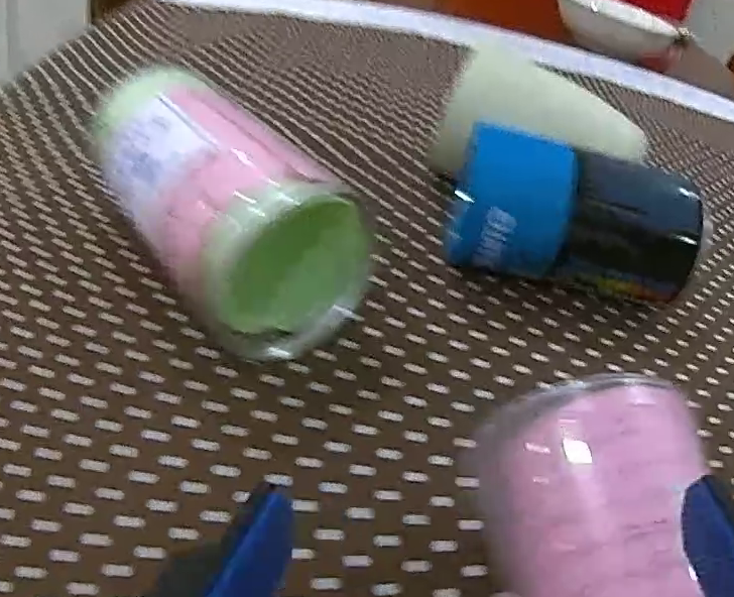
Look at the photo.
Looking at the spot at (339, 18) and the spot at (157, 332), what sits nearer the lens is the spot at (157, 332).
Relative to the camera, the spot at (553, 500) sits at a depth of 137 mm.
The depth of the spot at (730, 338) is 280 mm.
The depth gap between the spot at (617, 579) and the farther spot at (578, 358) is 131 mm.
